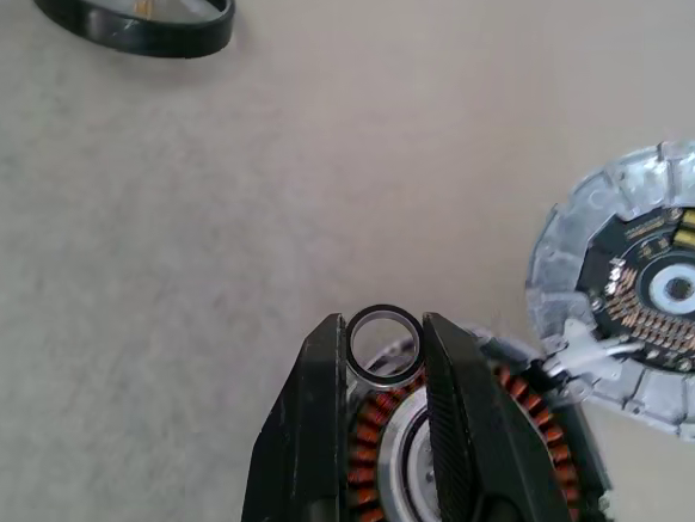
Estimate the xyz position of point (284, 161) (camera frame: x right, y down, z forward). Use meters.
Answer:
(-0.028, -0.044, 0.207)

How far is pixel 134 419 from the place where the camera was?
0.480 ft

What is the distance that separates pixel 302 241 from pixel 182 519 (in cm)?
10.3

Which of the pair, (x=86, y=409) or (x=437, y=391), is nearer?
(x=437, y=391)

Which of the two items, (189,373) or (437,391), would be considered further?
(189,373)

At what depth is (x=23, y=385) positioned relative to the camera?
0.473 ft

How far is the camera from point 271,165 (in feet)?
0.672

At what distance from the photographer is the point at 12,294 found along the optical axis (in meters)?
0.156

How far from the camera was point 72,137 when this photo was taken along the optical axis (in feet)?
0.617

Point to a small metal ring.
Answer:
(383, 337)

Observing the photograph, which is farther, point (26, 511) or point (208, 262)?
point (208, 262)

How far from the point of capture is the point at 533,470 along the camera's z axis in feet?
0.209

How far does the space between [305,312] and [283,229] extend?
3.7cm

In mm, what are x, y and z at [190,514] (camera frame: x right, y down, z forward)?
(-47, 75, 138)

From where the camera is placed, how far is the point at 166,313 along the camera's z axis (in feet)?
0.535

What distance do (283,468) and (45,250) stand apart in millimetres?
145

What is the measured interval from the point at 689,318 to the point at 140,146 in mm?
203

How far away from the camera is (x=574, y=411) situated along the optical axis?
5.39 inches
